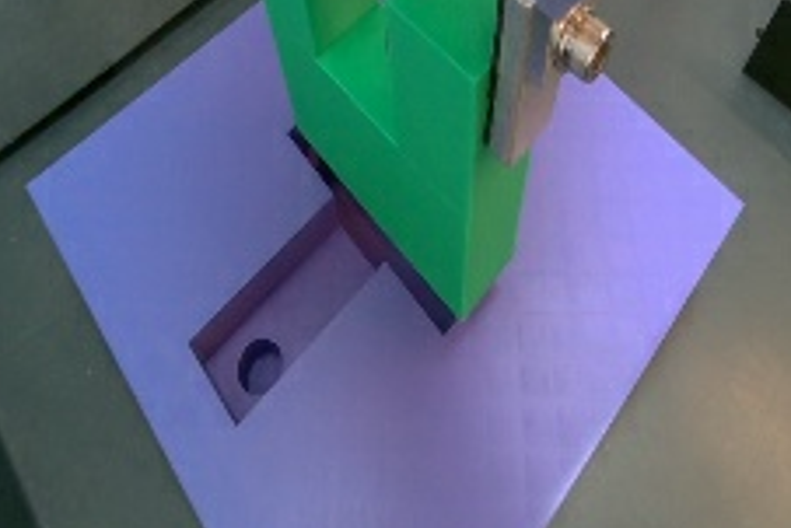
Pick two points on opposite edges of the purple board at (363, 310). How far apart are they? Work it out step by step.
Actual size ≈ 23.9 cm
Edges: (92, 141), (591, 453)
Apparent size = √((591 − 92)² + (453 − 141)²) = 589 px
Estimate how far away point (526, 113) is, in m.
0.13
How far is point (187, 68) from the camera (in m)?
0.27
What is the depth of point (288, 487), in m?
0.20
